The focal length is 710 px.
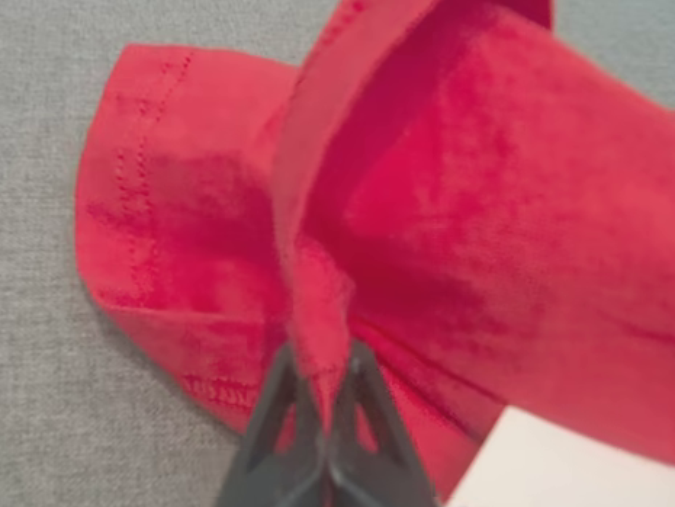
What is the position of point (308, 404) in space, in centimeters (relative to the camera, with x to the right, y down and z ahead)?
(-0.4, 1.9, 8.9)

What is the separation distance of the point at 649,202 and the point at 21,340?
0.404 ft

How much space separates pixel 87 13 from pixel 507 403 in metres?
0.196

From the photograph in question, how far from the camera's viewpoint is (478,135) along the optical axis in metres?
0.106

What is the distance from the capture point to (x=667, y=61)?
0.278m

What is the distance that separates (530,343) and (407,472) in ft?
0.117

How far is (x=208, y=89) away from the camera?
16.4 cm

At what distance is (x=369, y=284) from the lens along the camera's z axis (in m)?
0.114

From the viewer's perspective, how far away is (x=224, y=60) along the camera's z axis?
0.171 metres

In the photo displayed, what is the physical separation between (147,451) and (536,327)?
79 millimetres

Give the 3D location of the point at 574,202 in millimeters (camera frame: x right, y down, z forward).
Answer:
(34, -7, 101)

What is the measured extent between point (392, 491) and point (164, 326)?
0.078 meters

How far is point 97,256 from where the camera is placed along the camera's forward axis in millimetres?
154

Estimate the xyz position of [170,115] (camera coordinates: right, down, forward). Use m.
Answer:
(-0.037, -0.030, 0.161)

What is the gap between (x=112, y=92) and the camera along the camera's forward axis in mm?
167

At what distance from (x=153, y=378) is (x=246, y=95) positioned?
65 millimetres

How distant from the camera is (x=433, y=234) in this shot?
0.352ft

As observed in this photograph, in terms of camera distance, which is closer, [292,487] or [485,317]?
[292,487]

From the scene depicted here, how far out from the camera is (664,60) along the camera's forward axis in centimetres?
27.7
